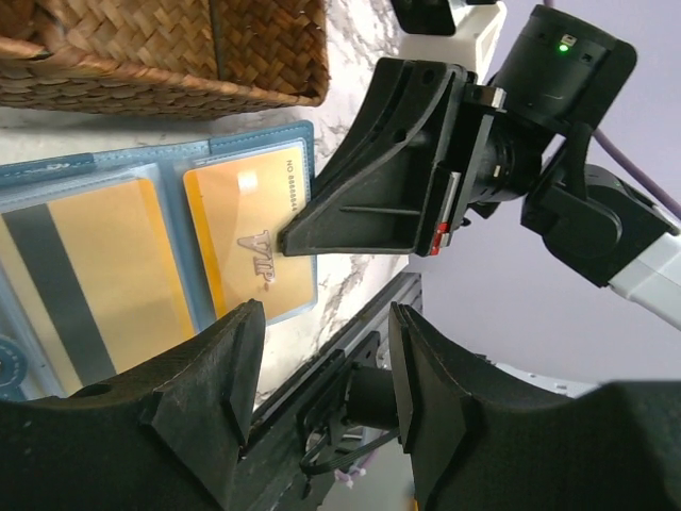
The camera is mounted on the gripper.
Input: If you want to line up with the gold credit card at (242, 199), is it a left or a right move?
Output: Left, that's it.
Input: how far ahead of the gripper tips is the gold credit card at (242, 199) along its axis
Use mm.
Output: 56 mm ahead.
